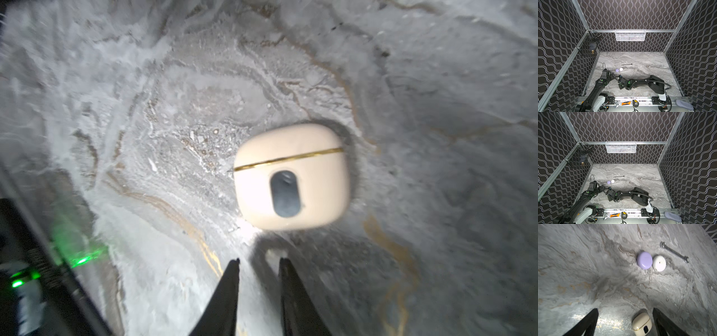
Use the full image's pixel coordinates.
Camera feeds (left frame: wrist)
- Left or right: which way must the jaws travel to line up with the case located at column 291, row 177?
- right
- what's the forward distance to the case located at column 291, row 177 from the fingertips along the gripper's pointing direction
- 0.3 inches
